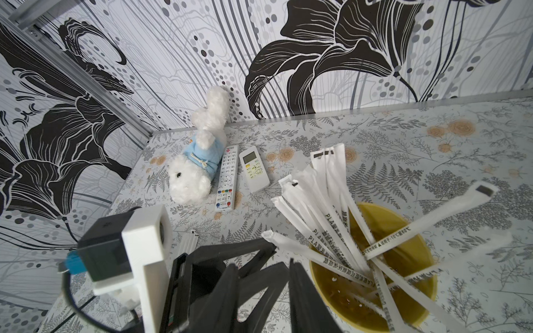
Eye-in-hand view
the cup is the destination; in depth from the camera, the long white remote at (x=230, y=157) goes closer
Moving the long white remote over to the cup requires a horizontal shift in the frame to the right.
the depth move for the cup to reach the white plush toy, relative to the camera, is farther
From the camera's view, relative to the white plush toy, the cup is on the right.
